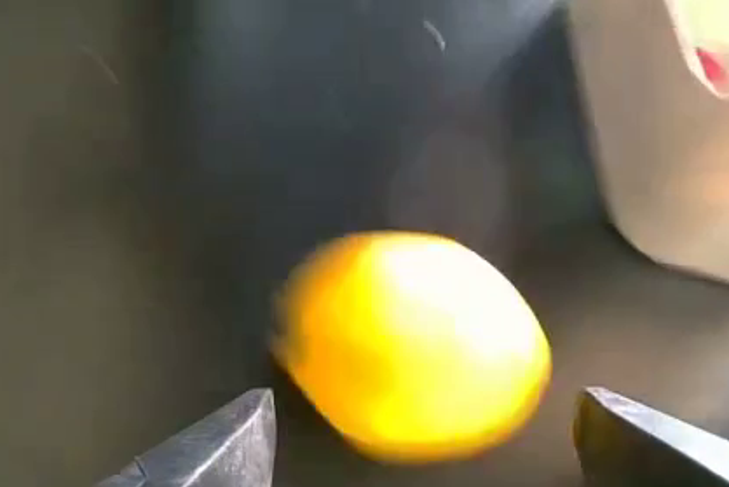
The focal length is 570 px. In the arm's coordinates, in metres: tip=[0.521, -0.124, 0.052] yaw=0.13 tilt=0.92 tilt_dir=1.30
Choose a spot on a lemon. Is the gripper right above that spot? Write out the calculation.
Lemon: at (408, 346)
Spot straight below the gripper: (425, 417)
Offset right in the image ~ -0.007 m
Offset up in the image ~ 0.012 m
Image right, in the arm's axes = (cos(yaw), sin(yaw)) = (cos(0.13), sin(0.13)) = (0.992, 0.130)
Image up, in the arm's axes = (-sin(yaw), cos(yaw)) = (-0.130, 0.992)
Move = offset right * image right + offset up * image up = -0.007 * (0.992, 0.130) + 0.012 * (-0.130, 0.992) = (-0.009, 0.011) m
Goal = tip + move = (0.521, -0.124) + (-0.009, 0.011) = (0.512, -0.113) m
Length of the move = sqrt((-0.009)**2 + 0.011**2) = 0.014 m
Lined up (within 0.02 m)? 0.014 < 0.02, so yes
